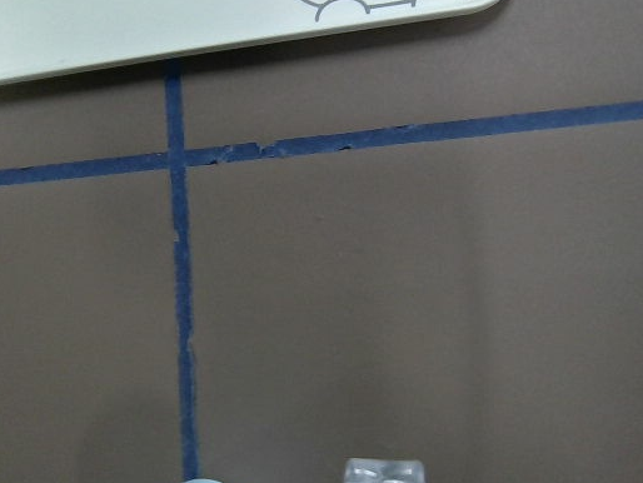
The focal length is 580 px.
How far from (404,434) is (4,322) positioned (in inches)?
9.37

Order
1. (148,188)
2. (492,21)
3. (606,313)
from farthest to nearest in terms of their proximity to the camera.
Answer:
1. (148,188)
2. (492,21)
3. (606,313)

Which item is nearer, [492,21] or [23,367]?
[492,21]

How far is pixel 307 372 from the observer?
315 mm

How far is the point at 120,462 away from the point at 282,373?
10.4 cm

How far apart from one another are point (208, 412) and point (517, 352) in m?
0.169

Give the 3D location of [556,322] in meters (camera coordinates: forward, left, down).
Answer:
(0.298, -0.122, 0.042)

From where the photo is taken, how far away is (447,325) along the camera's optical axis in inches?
12.03

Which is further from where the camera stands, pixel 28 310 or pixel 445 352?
pixel 28 310

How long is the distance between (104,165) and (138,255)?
0.189ft

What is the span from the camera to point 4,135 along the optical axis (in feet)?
1.154

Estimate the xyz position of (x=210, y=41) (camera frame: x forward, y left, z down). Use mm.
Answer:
(332, 63, -115)

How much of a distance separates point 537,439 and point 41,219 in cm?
30.1

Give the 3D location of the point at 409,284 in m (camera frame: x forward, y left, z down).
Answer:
(0.310, -0.047, 0.023)

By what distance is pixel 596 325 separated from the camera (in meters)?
0.295

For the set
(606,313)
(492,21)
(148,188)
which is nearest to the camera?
(606,313)

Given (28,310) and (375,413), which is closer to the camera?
(375,413)

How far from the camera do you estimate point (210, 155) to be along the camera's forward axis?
332 millimetres

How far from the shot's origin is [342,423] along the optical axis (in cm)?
31.0

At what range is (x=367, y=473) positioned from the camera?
162mm

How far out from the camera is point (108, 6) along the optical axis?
34.7 centimetres

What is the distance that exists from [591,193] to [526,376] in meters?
0.101

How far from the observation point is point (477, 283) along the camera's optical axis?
1.001 ft
